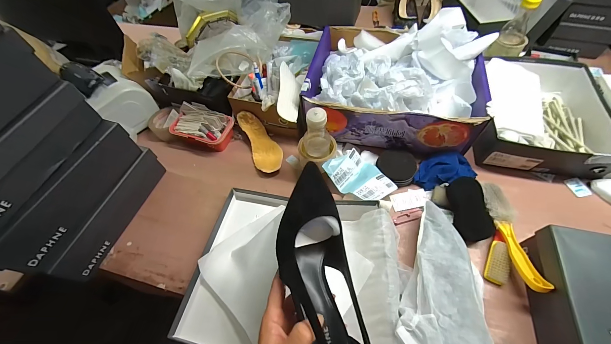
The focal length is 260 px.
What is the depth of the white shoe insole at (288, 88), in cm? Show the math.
Opposite edges: (288, 65), (284, 119)
True size ~ 13.2 cm
Size in the image = sqrt((288 - 284)**2 + (119 - 65)**2) = 54 px
Distance = focal length * true size / size in the image = 260 * 13.2 / 54 = 63.6 cm
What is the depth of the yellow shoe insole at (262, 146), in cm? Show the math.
Opposite edges: (246, 111), (270, 173)
True size ~ 17.8 cm
Size in the image = sqrt((270 - 246)**2 + (173 - 111)**2) = 66 px
Distance = focal length * true size / size in the image = 260 * 17.8 / 66 = 70.1 cm
